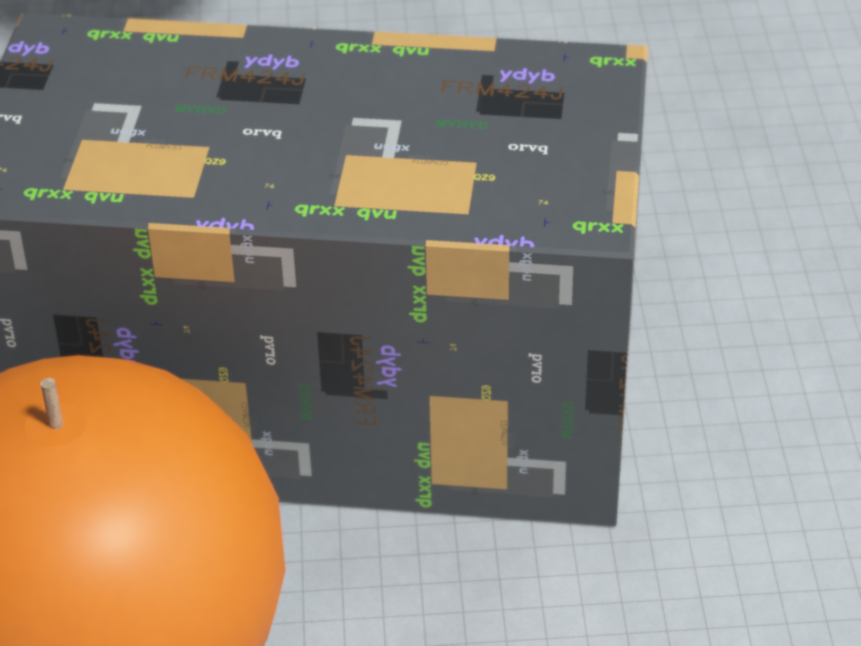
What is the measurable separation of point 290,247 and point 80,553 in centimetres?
7.6

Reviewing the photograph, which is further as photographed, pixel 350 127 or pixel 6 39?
pixel 6 39

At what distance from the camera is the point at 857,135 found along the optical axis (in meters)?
0.54

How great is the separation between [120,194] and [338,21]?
0.608 feet

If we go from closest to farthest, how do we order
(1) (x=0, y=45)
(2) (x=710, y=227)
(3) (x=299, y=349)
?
(3) (x=299, y=349) < (2) (x=710, y=227) < (1) (x=0, y=45)

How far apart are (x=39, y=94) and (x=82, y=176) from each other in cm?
3.0

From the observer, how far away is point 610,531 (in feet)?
1.47

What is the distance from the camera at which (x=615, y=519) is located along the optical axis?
0.45 metres

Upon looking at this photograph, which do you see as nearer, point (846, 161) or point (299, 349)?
point (299, 349)

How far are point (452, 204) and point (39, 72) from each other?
0.315ft

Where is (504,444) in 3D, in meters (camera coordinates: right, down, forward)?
(0.015, 0.025, 0.434)

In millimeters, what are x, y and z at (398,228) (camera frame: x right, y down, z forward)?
(-6, -18, 403)

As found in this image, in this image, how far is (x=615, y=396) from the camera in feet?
1.38

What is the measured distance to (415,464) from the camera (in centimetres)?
44.1

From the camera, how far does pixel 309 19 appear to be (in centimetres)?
58.5

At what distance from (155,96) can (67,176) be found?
0.096 feet

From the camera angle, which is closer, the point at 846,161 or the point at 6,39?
the point at 846,161

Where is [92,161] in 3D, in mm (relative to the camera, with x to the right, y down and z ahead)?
(-66, -32, 419)

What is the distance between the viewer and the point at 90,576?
36.2 centimetres

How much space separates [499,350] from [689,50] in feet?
0.60

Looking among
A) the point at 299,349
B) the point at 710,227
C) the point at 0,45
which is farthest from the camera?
the point at 0,45

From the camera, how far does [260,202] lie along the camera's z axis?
0.41 meters

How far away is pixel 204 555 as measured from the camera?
37.1cm
